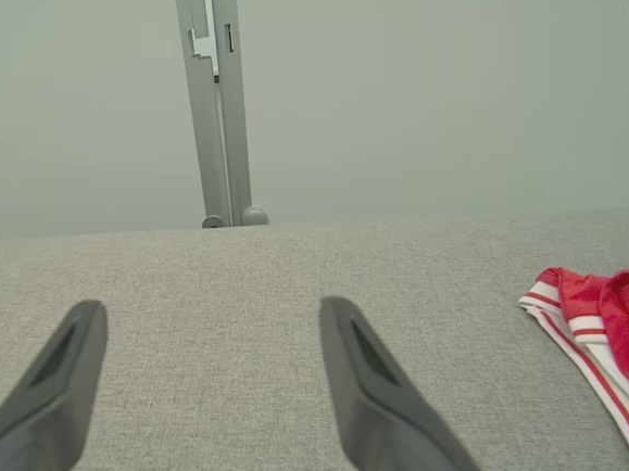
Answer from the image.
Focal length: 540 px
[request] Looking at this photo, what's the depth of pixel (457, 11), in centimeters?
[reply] Approximately 72.4 cm.
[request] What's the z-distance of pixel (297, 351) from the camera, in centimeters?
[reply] Approximately 31.7 cm.
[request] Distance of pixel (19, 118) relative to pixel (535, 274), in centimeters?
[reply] Approximately 69.1 cm.
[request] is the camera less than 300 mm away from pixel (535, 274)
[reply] Nope.
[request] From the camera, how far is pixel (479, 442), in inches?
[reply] Approximately 10.4 in.
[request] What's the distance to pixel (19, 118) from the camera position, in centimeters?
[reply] Approximately 72.8 cm.
